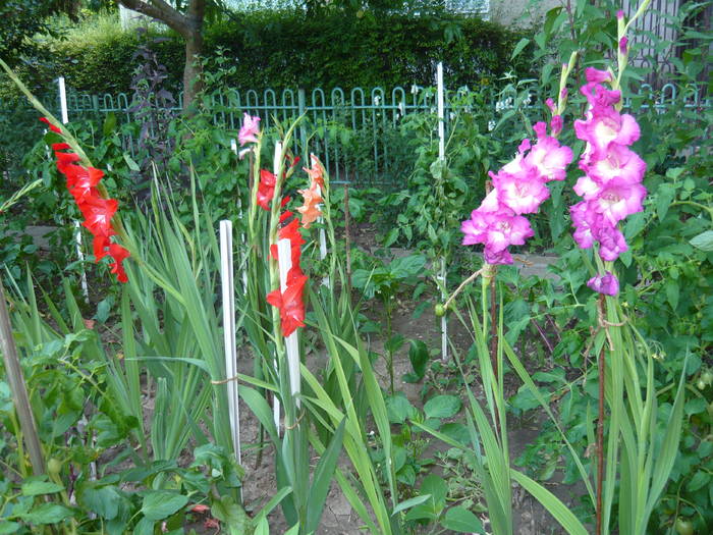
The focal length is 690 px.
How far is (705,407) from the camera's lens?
1.53 m

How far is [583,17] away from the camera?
2.20 m

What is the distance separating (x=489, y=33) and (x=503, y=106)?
16.8 feet

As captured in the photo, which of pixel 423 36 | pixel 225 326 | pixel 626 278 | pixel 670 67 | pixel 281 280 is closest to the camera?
pixel 281 280

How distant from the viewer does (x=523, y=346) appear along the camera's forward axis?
2.44 m

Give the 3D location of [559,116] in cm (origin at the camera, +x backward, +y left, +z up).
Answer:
(-116, -34, 25)

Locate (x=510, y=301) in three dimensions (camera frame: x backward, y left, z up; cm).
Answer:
(-210, -47, -10)

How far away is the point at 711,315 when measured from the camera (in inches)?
61.1

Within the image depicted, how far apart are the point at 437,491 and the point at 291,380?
1.31 ft

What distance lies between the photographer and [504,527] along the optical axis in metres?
1.28

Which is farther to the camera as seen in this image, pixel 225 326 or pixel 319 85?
pixel 319 85

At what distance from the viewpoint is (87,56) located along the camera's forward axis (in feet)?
34.9

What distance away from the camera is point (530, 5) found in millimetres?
2311

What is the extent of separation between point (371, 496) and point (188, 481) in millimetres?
347

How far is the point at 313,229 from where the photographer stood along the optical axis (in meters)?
3.03

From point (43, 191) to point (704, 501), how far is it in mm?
3170

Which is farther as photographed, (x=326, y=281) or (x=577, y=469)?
(x=326, y=281)

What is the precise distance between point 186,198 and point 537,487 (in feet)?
7.78

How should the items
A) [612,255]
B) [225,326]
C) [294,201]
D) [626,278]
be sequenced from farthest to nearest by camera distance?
[294,201]
[626,278]
[225,326]
[612,255]

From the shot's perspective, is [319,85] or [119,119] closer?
[119,119]

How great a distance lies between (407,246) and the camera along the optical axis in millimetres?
4234

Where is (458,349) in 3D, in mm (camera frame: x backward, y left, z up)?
(-2928, -435, -346)

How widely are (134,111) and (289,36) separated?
234 inches
